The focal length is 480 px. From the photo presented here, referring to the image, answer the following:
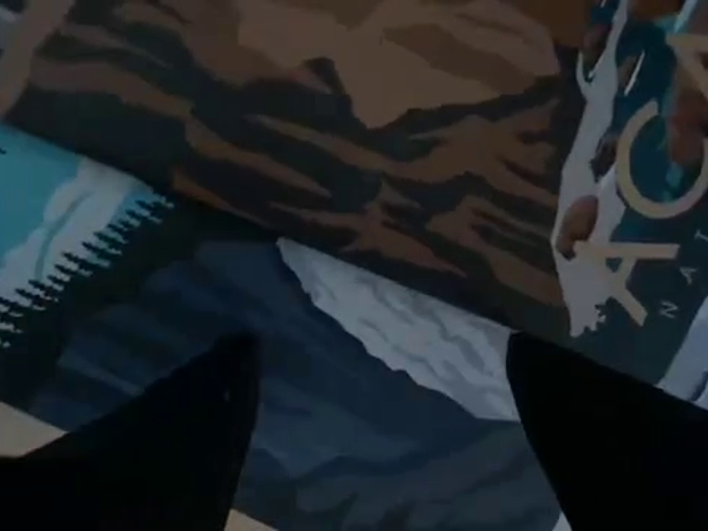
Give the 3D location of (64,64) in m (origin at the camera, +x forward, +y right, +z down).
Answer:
(0.087, -0.055, -0.038)

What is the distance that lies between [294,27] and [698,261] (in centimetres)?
11.7

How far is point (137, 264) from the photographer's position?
0.10 meters

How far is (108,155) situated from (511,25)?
0.09 metres

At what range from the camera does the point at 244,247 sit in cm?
10.1

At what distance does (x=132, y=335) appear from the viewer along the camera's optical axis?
0.323 feet

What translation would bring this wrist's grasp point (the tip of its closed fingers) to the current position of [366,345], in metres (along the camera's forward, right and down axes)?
(0.001, -0.004, -0.001)

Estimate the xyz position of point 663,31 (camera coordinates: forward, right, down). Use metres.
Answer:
(0.113, 0.072, -0.055)

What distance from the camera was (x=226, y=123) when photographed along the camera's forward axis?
9.5cm

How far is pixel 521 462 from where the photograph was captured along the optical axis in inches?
4.94

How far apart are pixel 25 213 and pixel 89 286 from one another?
0.02 m

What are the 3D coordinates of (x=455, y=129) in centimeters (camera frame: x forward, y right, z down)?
(10.6, 2.2, -3.0)

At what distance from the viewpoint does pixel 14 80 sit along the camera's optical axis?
0.282ft

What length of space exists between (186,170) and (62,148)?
2.3 centimetres

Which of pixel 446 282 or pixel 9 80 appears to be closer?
pixel 9 80

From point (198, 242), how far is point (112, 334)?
26 mm

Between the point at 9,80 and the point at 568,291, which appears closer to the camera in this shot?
the point at 9,80

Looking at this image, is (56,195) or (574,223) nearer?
(56,195)

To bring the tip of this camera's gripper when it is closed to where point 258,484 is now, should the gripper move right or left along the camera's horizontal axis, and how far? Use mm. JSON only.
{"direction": "left", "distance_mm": 29}

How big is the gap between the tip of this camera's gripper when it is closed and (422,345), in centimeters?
1.1

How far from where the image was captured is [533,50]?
0.352 feet

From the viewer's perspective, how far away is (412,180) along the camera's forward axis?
106mm

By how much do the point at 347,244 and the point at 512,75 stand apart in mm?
53

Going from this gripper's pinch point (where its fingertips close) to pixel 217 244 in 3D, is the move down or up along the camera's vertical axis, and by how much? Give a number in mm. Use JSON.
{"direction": "up", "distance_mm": 25}

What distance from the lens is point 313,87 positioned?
0.10m
